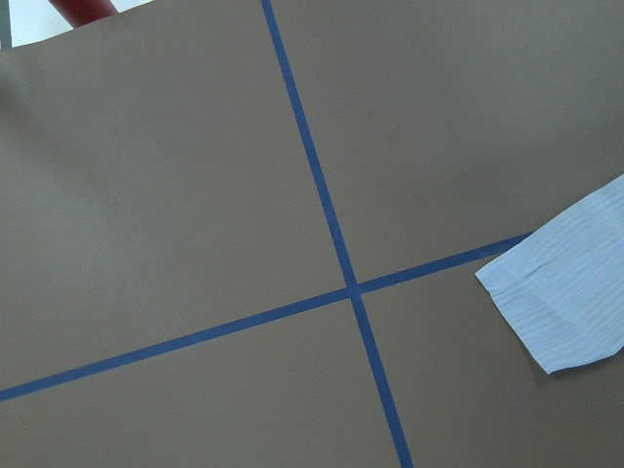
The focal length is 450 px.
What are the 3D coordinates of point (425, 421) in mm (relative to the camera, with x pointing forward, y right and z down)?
(376, 94, 154)

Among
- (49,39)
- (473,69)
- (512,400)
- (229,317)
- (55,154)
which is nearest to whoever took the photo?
(512,400)

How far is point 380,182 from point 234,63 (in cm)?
21.2

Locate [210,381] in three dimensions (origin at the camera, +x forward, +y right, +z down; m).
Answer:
(0.409, -0.092, 0.131)

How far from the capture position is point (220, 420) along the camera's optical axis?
399 millimetres

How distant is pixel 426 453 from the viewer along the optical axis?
37.0 cm

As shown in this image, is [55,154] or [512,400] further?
[55,154]

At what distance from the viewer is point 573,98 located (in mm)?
432

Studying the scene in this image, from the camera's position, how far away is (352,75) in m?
0.47

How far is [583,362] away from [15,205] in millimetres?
570

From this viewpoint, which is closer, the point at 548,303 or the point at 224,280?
the point at 548,303

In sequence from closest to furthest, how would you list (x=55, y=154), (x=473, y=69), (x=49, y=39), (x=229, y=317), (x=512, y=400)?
1. (x=512, y=400)
2. (x=229, y=317)
3. (x=473, y=69)
4. (x=55, y=154)
5. (x=49, y=39)

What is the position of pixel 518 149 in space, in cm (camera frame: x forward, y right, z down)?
(42.7, 19.4, -8.2)

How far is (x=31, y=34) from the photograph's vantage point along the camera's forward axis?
0.63 metres

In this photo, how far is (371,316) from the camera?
40.5 centimetres

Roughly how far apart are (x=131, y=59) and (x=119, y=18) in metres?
0.07

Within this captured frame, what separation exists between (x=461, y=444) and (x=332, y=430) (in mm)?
105

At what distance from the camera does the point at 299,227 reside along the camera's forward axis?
43.6 centimetres

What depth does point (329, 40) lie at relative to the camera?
1.598 ft

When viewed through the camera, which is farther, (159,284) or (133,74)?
(133,74)

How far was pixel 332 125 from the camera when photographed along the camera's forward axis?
460 mm

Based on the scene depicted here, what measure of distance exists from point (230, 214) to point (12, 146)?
0.27m

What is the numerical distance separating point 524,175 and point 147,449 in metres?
0.42
